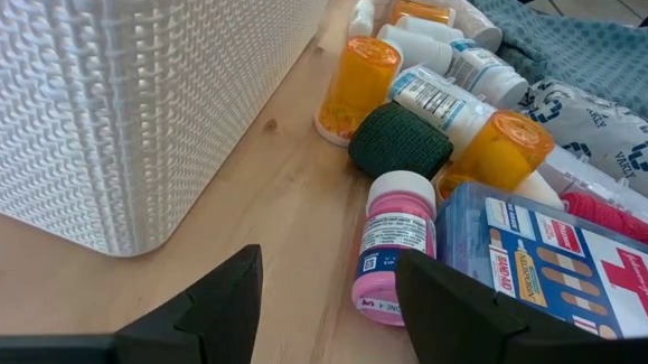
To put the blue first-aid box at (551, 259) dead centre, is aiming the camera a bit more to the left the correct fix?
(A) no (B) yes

A

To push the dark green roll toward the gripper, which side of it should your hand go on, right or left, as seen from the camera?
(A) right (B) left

A

